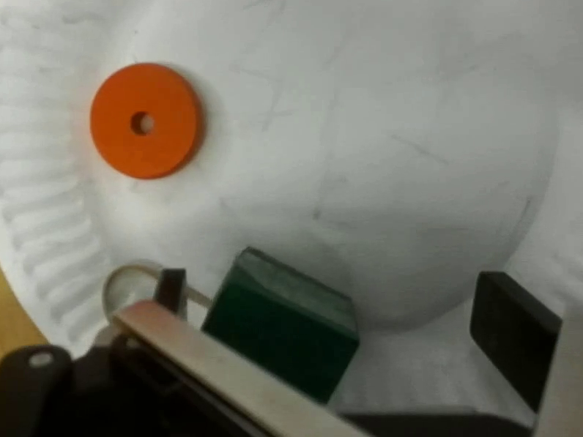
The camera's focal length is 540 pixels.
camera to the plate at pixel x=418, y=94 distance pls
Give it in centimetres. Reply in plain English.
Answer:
The z-distance from the camera to the plate at pixel x=418, y=94 is 17.2 cm.
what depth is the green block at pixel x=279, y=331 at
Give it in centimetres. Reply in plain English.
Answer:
From where the picture was taken, the green block at pixel x=279, y=331 is about 15.1 cm away.
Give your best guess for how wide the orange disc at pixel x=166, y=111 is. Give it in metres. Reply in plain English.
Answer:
In reality, the orange disc at pixel x=166, y=111 is 0.040 m wide.
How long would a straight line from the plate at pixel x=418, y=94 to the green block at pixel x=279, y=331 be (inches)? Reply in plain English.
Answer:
The actual distance between the plate at pixel x=418, y=94 and the green block at pixel x=279, y=331 is close to 3.5 in.
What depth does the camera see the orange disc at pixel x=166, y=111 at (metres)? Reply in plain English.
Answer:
The orange disc at pixel x=166, y=111 is at a depth of 0.180 m.
